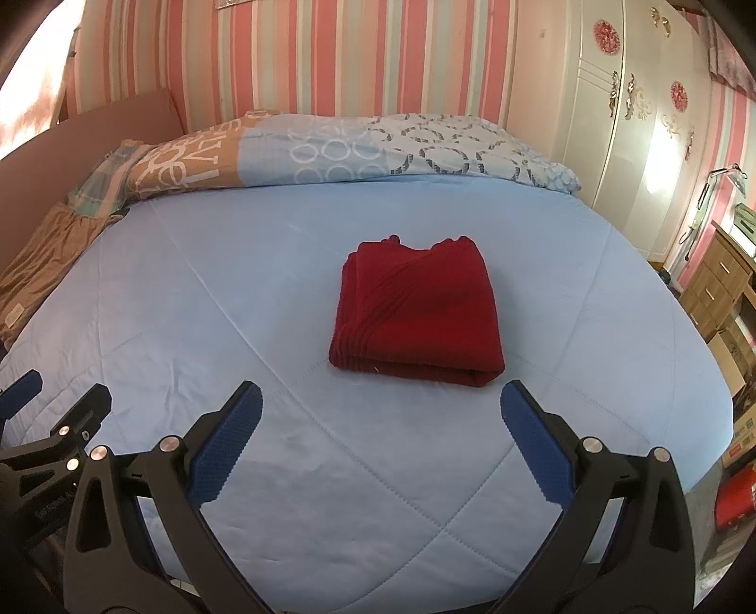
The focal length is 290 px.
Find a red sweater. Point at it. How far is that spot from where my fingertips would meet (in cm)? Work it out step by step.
Where the fingertips would meet: at (380, 382), depth ≈ 12.9 cm
Red sweater: at (416, 317), depth ≈ 34.9 cm
Ahead = object depth − fingertip depth = 34.9 − 12.9 = 22.0 cm
Right of the fingertips ≈ 4.5 cm
Down from the fingertips ≈ -1.8 cm
Distance = √(ahead² + right² + down²) = √(22.0² + 4.5² + (-1.8)²) = 22.5 cm
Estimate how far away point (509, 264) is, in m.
0.544
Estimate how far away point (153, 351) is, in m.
0.348
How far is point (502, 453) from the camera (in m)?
0.272
